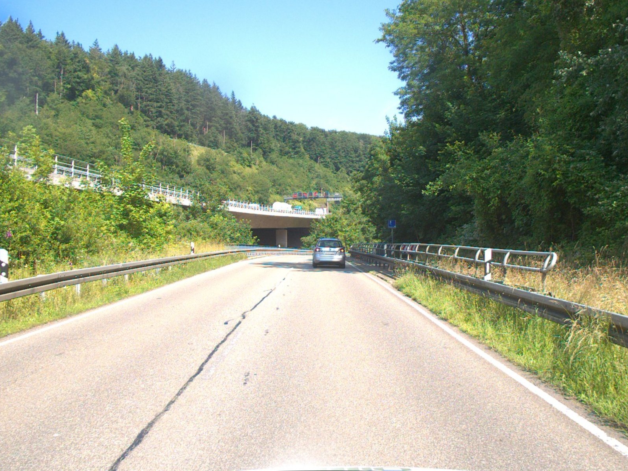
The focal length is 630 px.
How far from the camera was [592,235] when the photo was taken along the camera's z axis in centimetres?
1769

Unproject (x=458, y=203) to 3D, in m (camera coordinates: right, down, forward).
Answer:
(7.54, -1.61, 33.00)

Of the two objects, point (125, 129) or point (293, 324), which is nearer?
point (293, 324)

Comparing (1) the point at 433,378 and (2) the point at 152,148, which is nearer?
(1) the point at 433,378

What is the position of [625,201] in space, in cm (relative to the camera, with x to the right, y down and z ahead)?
(800, -84, 1612)

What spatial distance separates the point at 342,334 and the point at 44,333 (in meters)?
4.79

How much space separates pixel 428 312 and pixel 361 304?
1.98 metres

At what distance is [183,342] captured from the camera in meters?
9.36

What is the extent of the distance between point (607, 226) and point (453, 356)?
11.3 m

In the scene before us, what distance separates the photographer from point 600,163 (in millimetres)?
20398

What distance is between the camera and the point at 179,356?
27.0 feet

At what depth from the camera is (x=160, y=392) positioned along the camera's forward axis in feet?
20.8

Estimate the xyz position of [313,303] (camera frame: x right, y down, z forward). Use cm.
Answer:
(-1, 152, 1478)

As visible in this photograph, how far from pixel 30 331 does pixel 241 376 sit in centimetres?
515

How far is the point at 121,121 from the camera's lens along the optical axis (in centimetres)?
3300

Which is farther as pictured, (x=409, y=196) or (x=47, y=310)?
(x=409, y=196)

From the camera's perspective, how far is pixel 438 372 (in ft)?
24.1

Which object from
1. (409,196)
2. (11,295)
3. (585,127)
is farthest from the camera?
(409,196)

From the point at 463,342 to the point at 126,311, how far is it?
23.8ft

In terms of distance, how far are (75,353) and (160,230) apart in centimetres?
3061

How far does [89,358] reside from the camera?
808 centimetres

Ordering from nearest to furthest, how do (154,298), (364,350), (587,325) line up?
(587,325), (364,350), (154,298)

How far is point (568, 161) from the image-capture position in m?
17.9
